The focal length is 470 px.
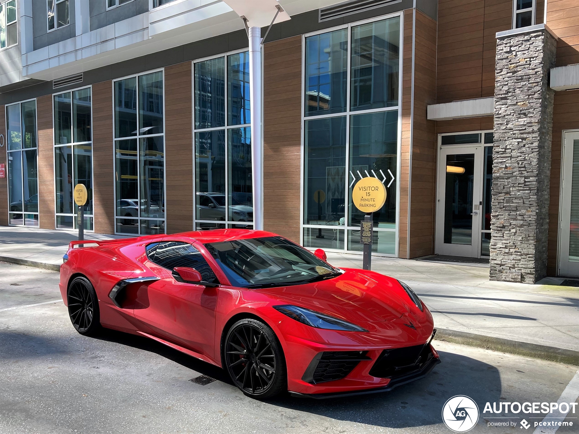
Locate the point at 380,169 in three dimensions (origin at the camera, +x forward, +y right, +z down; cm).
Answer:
(1118, 217, -113)

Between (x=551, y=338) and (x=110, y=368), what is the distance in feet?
14.8

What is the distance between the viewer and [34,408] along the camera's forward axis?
3.58 meters

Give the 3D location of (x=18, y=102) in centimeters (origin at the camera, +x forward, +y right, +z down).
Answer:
(2091, -1204, -510)

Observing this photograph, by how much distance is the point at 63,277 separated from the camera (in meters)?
5.71

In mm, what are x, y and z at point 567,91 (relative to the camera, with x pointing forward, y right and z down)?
(8781, 5190, -2351)

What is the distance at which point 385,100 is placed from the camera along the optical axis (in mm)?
11086

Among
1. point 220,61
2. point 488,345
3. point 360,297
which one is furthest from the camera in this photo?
point 220,61

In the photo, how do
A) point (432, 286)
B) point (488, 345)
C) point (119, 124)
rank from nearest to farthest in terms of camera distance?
point (488, 345) < point (432, 286) < point (119, 124)

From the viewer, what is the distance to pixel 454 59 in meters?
11.2

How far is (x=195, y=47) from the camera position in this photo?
14633 millimetres

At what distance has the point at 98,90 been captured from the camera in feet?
57.5

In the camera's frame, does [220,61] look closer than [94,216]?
Yes

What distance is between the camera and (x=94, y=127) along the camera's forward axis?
1772cm

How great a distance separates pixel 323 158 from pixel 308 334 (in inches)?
354

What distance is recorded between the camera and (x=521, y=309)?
6.27 metres

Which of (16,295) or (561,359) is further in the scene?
(16,295)

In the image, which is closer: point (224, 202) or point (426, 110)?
point (426, 110)

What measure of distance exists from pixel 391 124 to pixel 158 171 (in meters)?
8.32

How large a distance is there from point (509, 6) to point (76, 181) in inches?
629

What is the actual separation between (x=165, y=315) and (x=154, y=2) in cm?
1285

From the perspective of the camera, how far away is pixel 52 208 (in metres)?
19.5

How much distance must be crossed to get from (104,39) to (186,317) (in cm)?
1395
